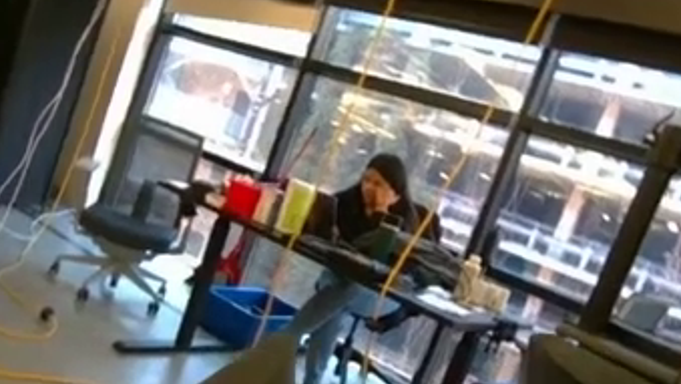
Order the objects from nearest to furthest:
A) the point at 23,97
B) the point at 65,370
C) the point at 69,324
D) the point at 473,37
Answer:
the point at 65,370 < the point at 69,324 < the point at 473,37 < the point at 23,97

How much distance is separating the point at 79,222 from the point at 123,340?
790mm

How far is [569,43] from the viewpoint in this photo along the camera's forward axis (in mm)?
3597

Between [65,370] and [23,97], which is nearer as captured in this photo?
[65,370]

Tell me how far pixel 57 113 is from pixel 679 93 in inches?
153.69

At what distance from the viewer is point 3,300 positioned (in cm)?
294.9

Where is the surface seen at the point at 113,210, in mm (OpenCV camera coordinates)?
(-1283, 107, 3662)

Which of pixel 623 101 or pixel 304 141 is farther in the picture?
pixel 304 141

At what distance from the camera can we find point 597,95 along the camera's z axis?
138.67 inches

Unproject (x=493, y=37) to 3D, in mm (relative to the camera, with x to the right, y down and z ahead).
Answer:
(878, -881, 3832)

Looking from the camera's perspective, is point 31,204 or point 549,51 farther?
point 31,204

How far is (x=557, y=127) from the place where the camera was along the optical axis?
11.740ft

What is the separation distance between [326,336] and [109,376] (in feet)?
3.30

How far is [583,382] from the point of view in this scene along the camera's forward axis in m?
0.08

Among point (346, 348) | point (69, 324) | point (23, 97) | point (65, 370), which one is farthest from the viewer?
point (23, 97)

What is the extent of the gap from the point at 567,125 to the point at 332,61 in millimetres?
1579

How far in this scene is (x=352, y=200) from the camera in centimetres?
313.1

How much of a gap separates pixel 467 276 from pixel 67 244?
276.5cm

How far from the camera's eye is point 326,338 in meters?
3.08

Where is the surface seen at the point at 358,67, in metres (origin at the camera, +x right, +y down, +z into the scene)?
(0.115, -0.785, 4.237)

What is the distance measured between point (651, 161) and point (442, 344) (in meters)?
2.44

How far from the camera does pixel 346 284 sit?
2.81 meters

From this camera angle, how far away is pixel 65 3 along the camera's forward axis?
450.3cm
